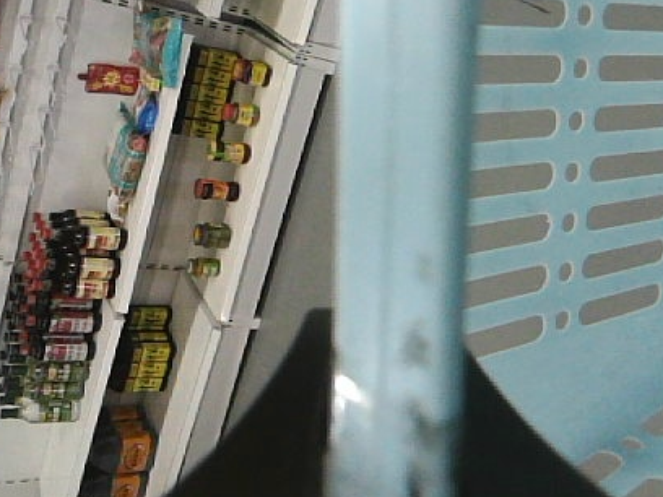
Input: Report the depth difference of point [23, 489] with respect to point [69, 122].
[a] 0.5 m
[b] 0.3 m
Output: [a] 0.5 m
Input: Report the depth difference of point [155, 338] with respect to point [275, 132].
[a] 0.4 m
[b] 0.1 m
[c] 0.9 m
[d] 0.2 m
Output: [a] 0.4 m
Input: Estimate the distance that separates point [252, 176] and point [69, 122].
[a] 0.6 m
[b] 0.9 m
[c] 0.4 m
[d] 1.4 m
Output: [a] 0.6 m
